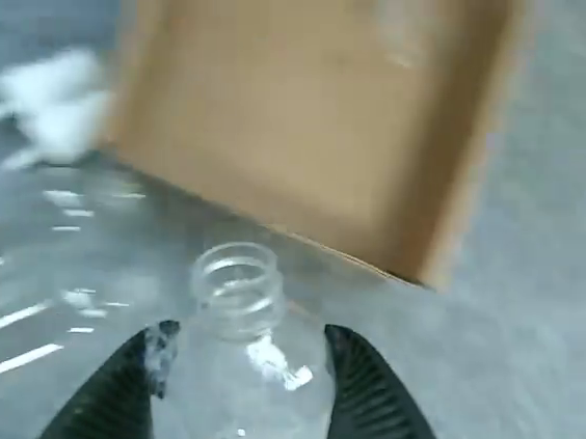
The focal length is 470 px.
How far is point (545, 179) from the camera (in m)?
0.247
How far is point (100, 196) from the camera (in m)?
0.225
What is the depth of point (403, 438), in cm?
8.5
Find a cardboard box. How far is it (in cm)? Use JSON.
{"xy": [275, 108], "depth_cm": 23.2}
